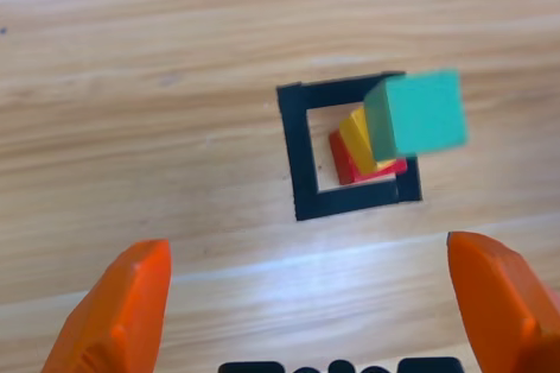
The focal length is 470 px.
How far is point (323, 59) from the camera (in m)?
0.355
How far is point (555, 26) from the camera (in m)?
0.376
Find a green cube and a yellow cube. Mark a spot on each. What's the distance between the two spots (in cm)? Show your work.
Green cube: at (415, 113), depth ≈ 24.5 cm
Yellow cube: at (355, 133), depth ≈ 29.4 cm
Gap across the image ≈ 2.4 cm
Depth gap = 29.4 - 24.5 = 4.9 cm
Total distance = √(gap across the image² + depth gap²) = √(2.4² + 4.9²) = 5.5 cm
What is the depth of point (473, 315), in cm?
11.9
